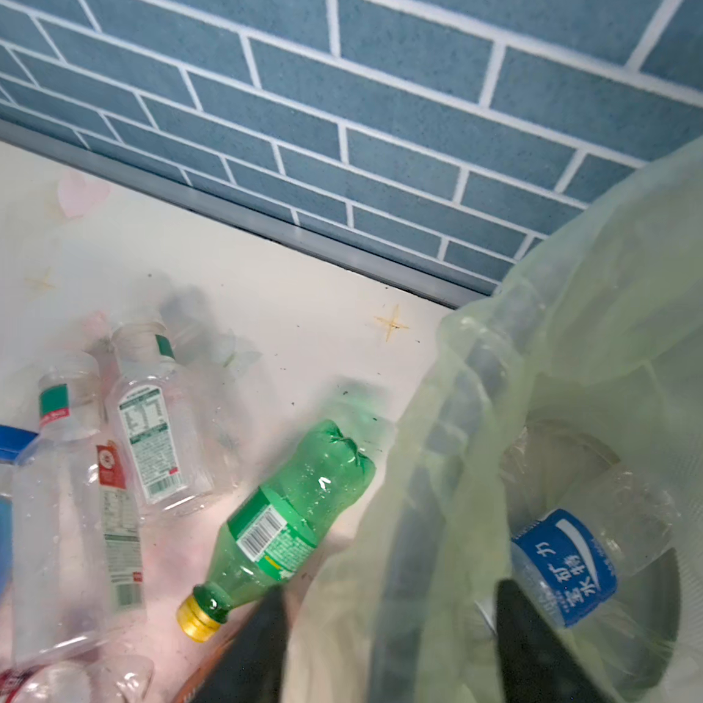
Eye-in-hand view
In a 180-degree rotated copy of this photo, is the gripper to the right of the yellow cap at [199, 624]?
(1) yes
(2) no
(2) no
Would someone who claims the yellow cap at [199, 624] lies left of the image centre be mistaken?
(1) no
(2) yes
(1) no
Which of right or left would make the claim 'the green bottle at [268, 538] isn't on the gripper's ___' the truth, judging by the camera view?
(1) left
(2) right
(2) right
